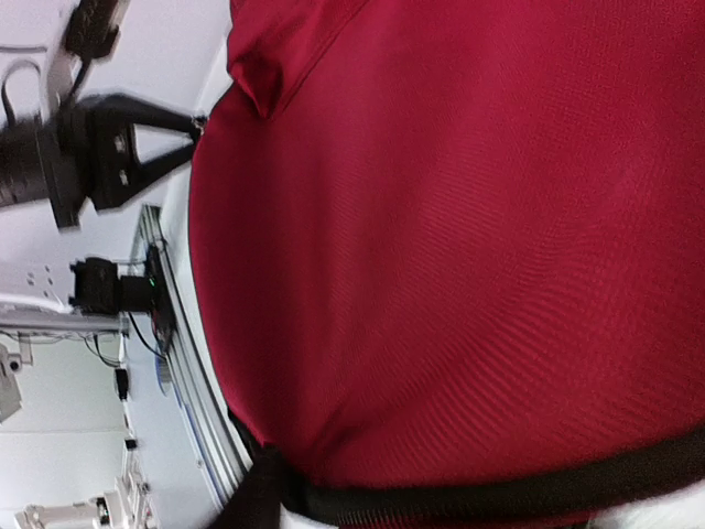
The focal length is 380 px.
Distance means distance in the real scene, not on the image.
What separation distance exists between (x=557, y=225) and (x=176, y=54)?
62.3 centimetres

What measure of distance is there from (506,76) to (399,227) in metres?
0.055

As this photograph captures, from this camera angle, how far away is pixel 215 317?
16.9 cm

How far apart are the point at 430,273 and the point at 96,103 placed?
204 mm

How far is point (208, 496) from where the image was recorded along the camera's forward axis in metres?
0.395

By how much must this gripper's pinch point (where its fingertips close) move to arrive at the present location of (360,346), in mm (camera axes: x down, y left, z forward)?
(-27, -3, 16)

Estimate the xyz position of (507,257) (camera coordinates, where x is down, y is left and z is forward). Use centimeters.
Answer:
(-0.2, -3.9, 8.6)

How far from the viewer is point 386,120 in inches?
4.72

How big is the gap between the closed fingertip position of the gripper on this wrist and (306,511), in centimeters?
2.0

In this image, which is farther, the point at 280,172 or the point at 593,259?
the point at 280,172

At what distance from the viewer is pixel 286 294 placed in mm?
148

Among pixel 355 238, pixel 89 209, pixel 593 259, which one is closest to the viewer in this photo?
pixel 593 259

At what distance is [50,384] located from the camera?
1279 millimetres

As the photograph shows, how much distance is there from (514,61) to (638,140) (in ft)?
0.139

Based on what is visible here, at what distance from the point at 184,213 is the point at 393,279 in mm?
491

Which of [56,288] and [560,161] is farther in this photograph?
[56,288]

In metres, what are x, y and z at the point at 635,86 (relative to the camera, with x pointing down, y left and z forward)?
(-0.042, -0.068, 0.064)

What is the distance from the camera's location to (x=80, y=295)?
17.58 inches

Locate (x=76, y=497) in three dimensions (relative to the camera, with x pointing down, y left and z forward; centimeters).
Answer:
(114.8, 132.5, 130.5)

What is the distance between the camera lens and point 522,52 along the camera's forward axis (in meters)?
0.087

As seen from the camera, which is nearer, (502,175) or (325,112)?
(502,175)

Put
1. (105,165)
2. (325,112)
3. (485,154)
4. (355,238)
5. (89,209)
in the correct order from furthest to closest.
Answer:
(89,209) > (105,165) > (325,112) > (355,238) > (485,154)

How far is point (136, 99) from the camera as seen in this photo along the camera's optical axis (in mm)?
206

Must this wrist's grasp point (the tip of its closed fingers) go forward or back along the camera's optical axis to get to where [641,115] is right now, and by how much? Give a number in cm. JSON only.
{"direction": "back", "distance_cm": 3.0}

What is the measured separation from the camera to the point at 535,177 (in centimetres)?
8.5

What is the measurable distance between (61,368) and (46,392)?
16.6 cm

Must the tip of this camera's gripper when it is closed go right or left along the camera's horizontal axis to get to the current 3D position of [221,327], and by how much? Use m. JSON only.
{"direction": "left", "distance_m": 0.058}
